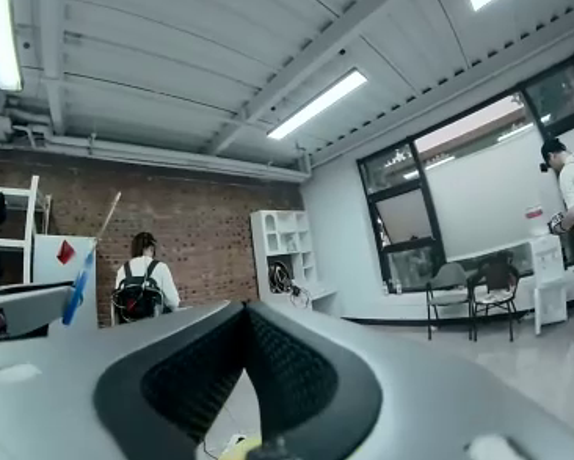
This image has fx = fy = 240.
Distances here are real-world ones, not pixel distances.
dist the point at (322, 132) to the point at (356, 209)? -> 4.1 ft
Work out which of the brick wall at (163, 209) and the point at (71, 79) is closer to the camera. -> the point at (71, 79)
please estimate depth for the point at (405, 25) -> 4.9 ft
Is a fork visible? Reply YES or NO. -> NO
